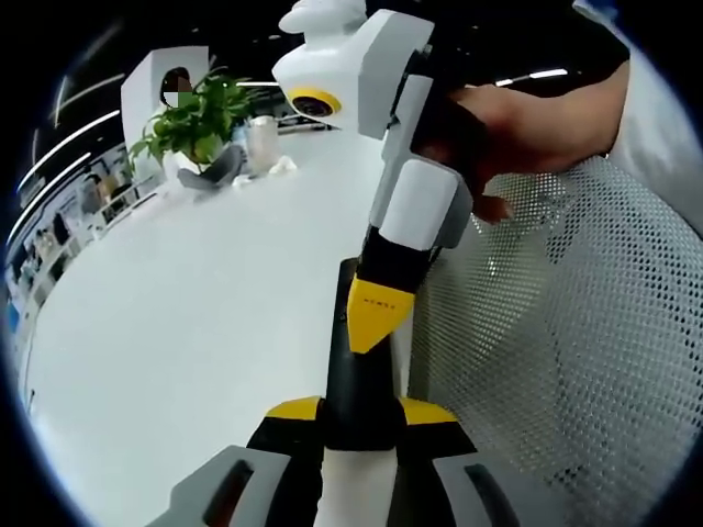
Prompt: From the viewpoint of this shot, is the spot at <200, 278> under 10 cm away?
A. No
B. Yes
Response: A. No

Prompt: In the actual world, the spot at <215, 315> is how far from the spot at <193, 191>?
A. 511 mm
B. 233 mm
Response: A. 511 mm

